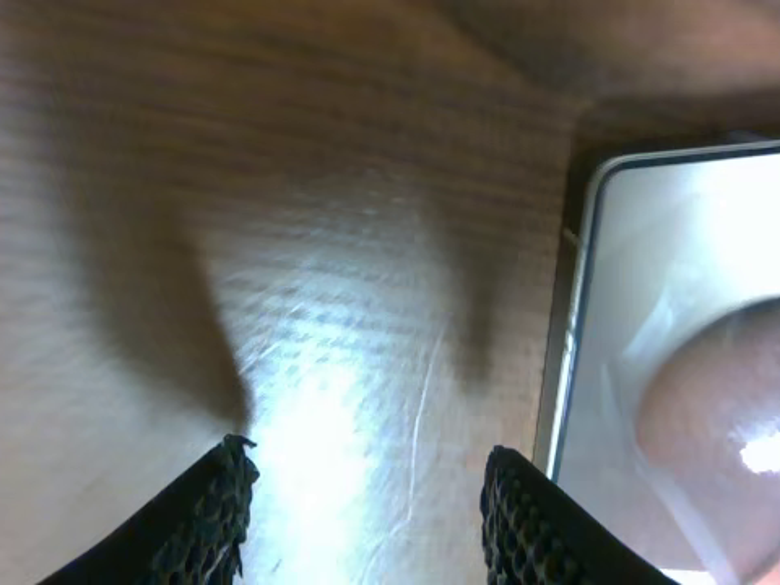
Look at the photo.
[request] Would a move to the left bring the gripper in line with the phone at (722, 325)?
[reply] nope
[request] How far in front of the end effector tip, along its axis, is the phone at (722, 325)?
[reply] roughly 21 mm
